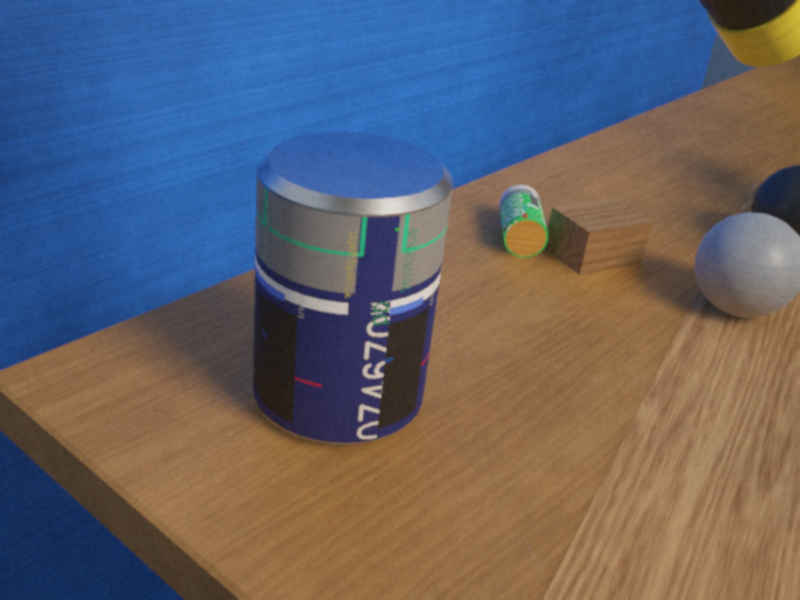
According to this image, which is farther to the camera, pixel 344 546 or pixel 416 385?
pixel 416 385

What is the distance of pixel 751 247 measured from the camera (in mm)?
445

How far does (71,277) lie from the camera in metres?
0.53

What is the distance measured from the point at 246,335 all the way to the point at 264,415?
67mm

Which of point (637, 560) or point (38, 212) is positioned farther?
point (38, 212)

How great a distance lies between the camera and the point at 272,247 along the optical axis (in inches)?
12.46

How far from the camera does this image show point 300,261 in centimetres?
31.0

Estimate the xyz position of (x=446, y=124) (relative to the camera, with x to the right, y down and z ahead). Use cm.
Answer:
(4.1, -15.6, 77.1)

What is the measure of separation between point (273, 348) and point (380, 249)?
65mm

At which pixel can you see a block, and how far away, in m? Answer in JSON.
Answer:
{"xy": [597, 235], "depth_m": 0.494}

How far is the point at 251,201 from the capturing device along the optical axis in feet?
2.04

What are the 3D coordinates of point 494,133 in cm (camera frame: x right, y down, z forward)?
(9.2, -16.1, 83.9)

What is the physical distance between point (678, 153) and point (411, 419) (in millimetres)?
442

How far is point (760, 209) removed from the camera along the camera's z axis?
21.23 inches

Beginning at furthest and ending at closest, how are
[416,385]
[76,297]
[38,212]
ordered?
[76,297]
[38,212]
[416,385]

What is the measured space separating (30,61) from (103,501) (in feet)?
0.82

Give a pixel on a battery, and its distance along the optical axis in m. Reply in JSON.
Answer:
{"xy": [522, 221], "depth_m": 0.503}

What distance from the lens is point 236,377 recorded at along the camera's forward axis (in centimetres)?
38.6

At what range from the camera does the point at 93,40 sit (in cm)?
47.7
